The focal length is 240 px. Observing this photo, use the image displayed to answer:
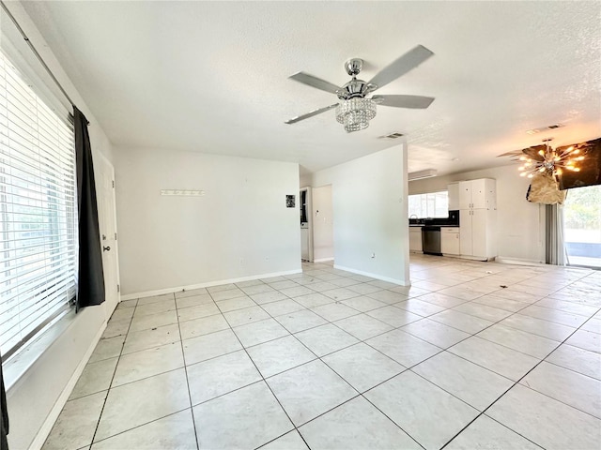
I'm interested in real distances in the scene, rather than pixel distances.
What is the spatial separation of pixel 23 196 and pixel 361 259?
4.80 m

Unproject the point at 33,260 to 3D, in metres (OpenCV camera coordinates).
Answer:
(-1.69, 0.22, 1.50)

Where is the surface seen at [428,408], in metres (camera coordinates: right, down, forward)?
(0.83, 1.18, 1.53)

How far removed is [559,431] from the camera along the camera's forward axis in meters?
1.34

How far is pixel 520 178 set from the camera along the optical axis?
5.87 meters

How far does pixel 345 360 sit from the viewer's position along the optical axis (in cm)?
206

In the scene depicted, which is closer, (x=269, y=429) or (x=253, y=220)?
(x=269, y=429)

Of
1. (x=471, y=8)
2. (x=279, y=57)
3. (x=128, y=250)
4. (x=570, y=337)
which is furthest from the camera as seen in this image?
(x=128, y=250)

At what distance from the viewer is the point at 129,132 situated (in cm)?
327

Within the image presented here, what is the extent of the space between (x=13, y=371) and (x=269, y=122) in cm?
291

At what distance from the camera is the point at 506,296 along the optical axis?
3555 millimetres

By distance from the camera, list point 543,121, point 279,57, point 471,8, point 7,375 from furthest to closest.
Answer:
point 543,121 > point 279,57 > point 471,8 > point 7,375

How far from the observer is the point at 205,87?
2.19 metres

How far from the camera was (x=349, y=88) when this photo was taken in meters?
1.79

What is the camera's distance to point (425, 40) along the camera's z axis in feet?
5.45

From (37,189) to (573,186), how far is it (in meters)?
8.29

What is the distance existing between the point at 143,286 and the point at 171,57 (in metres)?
3.57

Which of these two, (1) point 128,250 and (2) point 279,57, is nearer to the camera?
(2) point 279,57

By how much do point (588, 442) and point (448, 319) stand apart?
5.15 feet

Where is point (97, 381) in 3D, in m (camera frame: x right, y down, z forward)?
(-1.60, 1.23, 1.86)

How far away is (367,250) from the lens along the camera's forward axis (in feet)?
16.1

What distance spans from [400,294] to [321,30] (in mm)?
3546

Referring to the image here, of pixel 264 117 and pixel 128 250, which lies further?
pixel 128 250
